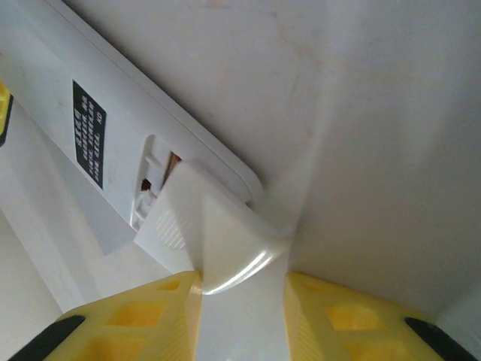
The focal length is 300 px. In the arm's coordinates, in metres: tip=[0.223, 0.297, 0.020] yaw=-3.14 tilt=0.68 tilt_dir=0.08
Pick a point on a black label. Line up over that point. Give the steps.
Black label: pixel (89, 116)
Going straight down, the gripper lands at: (259, 270)
Error right in the picture ~ -0.053 m
Error up in the picture ~ 0.048 m
Picture right, in the arm's axes = (cos(yaw), sin(yaw)) = (cos(-3.14), sin(-3.14)) = (-1.000, -0.002)
Picture up, in the arm's axes = (-sin(yaw), cos(yaw)) = (0.002, -1.000)
Move = error right * picture right + error up * picture up = -0.053 * (-1.000, -0.002) + 0.048 * (0.002, -1.000) = (0.053, -0.048) m
New position = tip + move = (0.223, 0.297) + (0.053, -0.048) = (0.276, 0.249) m
Length of the move = sqrt(0.053**2 + (-0.048)**2) = 0.072 m
Lined up before moving (within 0.02 m)? 0.072 >= 0.02, so no
